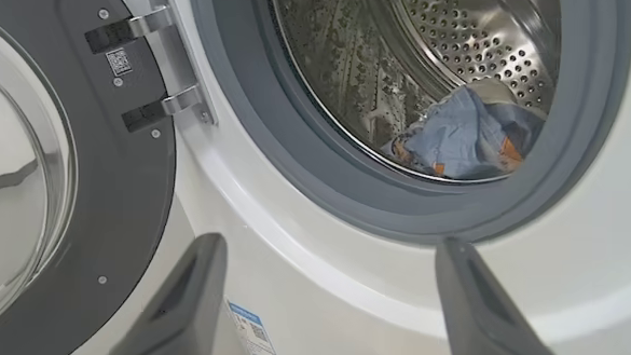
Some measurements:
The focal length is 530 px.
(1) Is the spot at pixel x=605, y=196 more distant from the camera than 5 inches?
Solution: yep
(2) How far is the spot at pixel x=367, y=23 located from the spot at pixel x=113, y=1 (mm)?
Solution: around 314 millimetres
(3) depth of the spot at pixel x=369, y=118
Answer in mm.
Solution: around 546 millimetres
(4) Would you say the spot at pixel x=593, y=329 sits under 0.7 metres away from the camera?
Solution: yep
